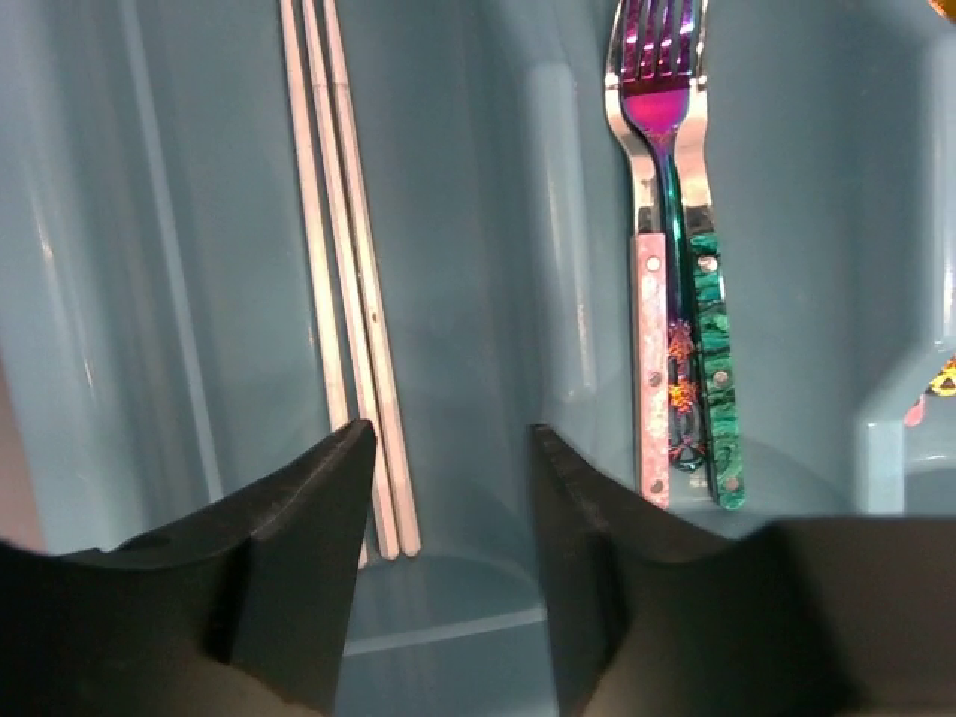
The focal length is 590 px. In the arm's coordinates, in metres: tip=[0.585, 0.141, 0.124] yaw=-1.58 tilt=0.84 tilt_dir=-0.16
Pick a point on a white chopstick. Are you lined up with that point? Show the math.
White chopstick: at (393, 433)
Spot straight below the gripper: (425, 401)
Gap right in the picture ~ -0.013 m
Gap up in the picture ~ -0.013 m
Picture right, in the arm's axes = (cos(yaw), sin(yaw)) = (cos(-1.58), sin(-1.58)) = (-0.009, -1.000)
Picture up, in the arm's axes = (-sin(yaw), cos(yaw)) = (1.000, -0.009)
Move = gap right * picture right + gap up * picture up = -0.013 * (-0.009, -1.000) + (-0.013) * (1.000, -0.009) = (-0.013, 0.013) m
Target = tip + move = (0.585, 0.141) + (-0.013, 0.013) = (0.572, 0.154) m
Length of the move = sqrt((-0.013)**2 + 0.013**2) = 0.018 m
Lined up (within 0.02 m)? 0.018 < 0.02, so yes
